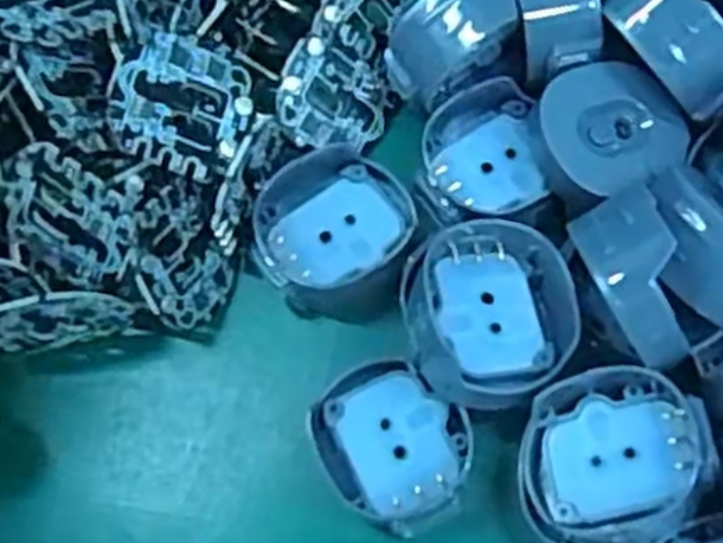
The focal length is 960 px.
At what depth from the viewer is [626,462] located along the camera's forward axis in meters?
0.142

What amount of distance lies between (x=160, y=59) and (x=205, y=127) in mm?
13

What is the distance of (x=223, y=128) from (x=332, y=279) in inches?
1.22

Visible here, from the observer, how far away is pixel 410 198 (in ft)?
0.571

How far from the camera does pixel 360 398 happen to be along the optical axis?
0.163 metres

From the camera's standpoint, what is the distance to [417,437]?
0.519ft

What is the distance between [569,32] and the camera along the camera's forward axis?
0.556 ft

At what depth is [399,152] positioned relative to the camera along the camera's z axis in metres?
0.186

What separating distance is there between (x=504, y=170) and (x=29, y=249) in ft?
0.267

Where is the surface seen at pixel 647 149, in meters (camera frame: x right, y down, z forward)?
(0.050, -0.021, 0.164)

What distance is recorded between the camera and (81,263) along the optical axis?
0.163 meters

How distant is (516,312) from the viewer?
0.155 metres

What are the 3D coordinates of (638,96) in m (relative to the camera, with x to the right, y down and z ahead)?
(0.049, -0.031, 0.166)

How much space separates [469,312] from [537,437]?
0.90 inches

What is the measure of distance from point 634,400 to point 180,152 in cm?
8.3

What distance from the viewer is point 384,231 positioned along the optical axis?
172 millimetres

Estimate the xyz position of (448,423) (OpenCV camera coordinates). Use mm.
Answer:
(15, 26, 160)

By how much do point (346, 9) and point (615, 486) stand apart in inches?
3.84
